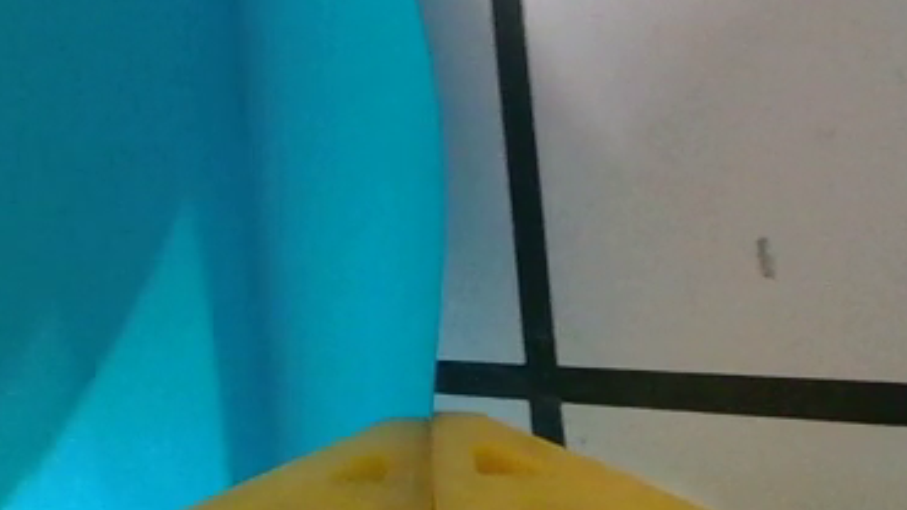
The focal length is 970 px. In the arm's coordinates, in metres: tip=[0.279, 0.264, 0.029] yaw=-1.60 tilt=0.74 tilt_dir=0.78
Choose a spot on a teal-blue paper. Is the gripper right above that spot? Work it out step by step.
Teal-blue paper: at (52, 121)
Going straight down, the gripper lands at: (514, 423)
Gap right in the picture ≈ -0.038 m
Gap up in the picture ≈ 0.035 m
Picture right, in the arm's axes = (cos(yaw), sin(yaw)) = (cos(-1.60), sin(-1.60)) = (-0.029, -1.000)
Picture up, in the arm's axes = (-sin(yaw), cos(yaw)) = (1.000, -0.029)
Move = gap right × picture right + gap up × picture up = -0.038 × (-0.029, -1.000) + 0.035 × (1.000, -0.029) = (0.036, 0.037) m
Target = tip + move = (0.279, 0.264) + (0.036, 0.037) = (0.315, 0.301) m
Length of the move = √(0.036² + 0.037²) = 0.052 m
Lined up (within 0.02 m)? 0.052 ≥ 0.02, so no
